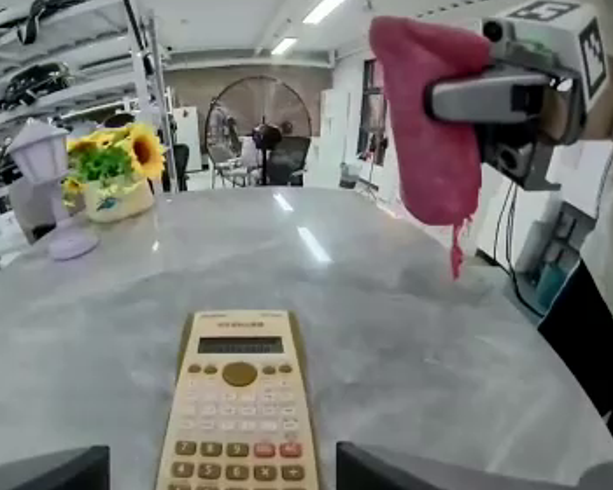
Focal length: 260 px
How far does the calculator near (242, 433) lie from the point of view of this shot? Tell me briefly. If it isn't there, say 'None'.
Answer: 0.103m from the camera.
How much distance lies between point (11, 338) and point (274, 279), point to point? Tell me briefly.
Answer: roughly 0.270m
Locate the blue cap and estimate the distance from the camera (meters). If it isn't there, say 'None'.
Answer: None
